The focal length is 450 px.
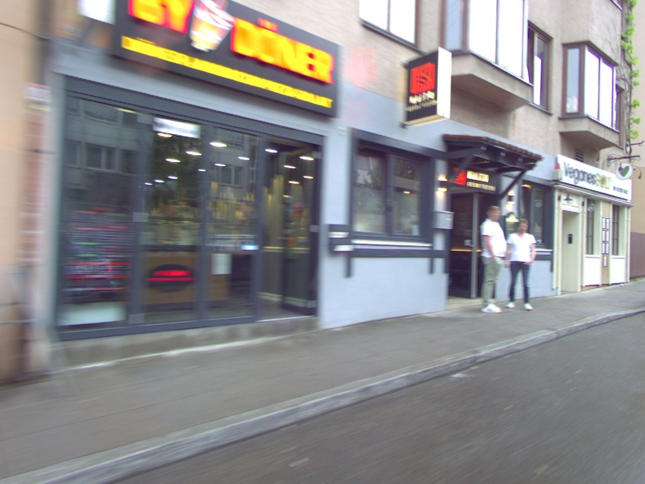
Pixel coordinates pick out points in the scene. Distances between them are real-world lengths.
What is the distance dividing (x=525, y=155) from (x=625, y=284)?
7090 millimetres

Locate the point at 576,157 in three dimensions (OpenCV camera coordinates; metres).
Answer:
(6.64, -2.14, 11.44)

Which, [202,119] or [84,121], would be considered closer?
[84,121]

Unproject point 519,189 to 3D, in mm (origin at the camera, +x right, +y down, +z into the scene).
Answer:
(4316, -1108, 9634)

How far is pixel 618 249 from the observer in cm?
1394

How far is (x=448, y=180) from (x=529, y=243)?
2.00 metres

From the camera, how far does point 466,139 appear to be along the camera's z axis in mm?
7712

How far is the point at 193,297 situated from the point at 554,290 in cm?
862

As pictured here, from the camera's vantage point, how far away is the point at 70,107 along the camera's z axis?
14.4 feet

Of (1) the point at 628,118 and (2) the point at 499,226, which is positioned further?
(1) the point at 628,118

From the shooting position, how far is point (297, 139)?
21.4ft

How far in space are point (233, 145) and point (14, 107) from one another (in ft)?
12.1

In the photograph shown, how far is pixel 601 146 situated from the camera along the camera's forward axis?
40.8ft

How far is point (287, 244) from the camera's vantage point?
7.64 m

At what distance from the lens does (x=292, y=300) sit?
24.6 ft

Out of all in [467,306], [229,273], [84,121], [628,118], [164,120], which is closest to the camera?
[84,121]

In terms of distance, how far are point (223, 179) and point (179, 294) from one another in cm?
373

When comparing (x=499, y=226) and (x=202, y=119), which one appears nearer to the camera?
(x=202, y=119)

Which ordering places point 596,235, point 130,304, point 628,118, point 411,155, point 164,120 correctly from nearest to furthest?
point 164,120 < point 130,304 < point 411,155 < point 596,235 < point 628,118

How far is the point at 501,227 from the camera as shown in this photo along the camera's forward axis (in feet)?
26.5

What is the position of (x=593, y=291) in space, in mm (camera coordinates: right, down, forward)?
(7107, 1244, 11517)

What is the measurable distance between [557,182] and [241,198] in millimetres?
7673

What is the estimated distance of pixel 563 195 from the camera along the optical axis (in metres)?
10.8
